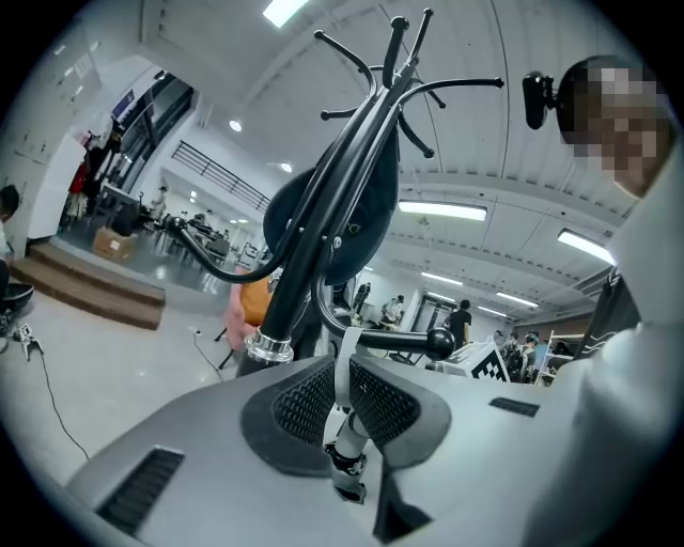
Question: Depth of the spot at pixel [403, 185] from the viewer?
A) 4.21m
B) 1.99m
Answer: B) 1.99m

Question: Compute the norm of the vector from the spot at pixel [476, 356] to the spot at pixel [208, 314].
A) 2.65m
B) 1.64m
C) 6.97m
D) 4.30m
Answer: A) 2.65m

Question: Order the spot at pixel [208, 314] and the spot at pixel [237, 330] by distance to the camera: which is closest?
A) the spot at pixel [237, 330]
B) the spot at pixel [208, 314]
Answer: A) the spot at pixel [237, 330]

Question: The spot at pixel [403, 185] is how far from the spot at pixel [237, 330]?
A) 6.40m
B) 4.06m
C) 2.57m
Answer: C) 2.57m

Question: What distance is the spot at pixel [424, 193] from the camera at?
A) 2.13m
B) 1.32m
Answer: A) 2.13m

